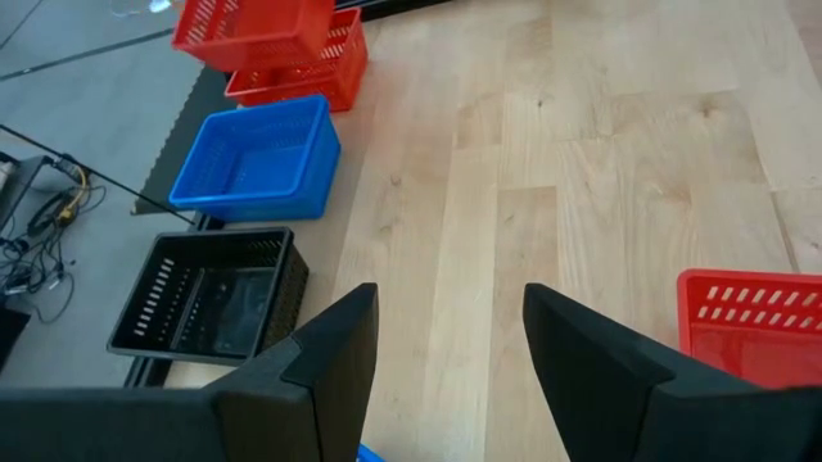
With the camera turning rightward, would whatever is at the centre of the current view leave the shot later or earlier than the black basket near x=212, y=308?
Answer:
Later.
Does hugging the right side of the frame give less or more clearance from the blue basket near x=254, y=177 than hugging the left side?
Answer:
More.
